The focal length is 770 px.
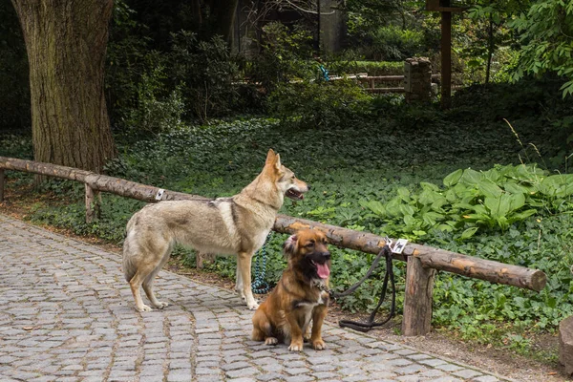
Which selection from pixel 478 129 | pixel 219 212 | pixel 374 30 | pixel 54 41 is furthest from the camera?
pixel 374 30

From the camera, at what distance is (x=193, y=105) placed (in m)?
26.3

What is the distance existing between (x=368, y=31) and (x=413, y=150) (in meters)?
19.0

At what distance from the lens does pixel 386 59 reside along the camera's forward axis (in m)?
42.3

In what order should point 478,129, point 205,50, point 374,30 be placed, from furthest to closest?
point 374,30 > point 205,50 > point 478,129

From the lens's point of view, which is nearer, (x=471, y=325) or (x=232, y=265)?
(x=471, y=325)

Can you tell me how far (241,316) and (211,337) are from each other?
0.78m

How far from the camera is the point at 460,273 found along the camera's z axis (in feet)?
22.1

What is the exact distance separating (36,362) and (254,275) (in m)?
3.23

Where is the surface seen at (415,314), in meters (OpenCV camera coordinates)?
(1.18, 1.13, 7.05)

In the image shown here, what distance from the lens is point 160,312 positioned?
26.3 feet

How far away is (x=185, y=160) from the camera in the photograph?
17734mm

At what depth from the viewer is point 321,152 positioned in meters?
17.8

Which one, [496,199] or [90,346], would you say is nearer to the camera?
[90,346]

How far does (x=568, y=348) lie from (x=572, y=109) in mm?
12449

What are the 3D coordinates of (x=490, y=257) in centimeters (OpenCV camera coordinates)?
(220, 72, 836)

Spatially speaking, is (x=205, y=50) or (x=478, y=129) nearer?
(x=478, y=129)

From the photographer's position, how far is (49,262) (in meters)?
10.5

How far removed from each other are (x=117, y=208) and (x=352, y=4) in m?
17.1

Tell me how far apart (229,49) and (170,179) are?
1332cm

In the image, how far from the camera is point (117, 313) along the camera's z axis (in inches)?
313

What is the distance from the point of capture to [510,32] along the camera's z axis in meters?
22.0

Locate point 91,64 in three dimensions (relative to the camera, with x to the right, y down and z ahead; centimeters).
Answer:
(-380, -246, 1509)
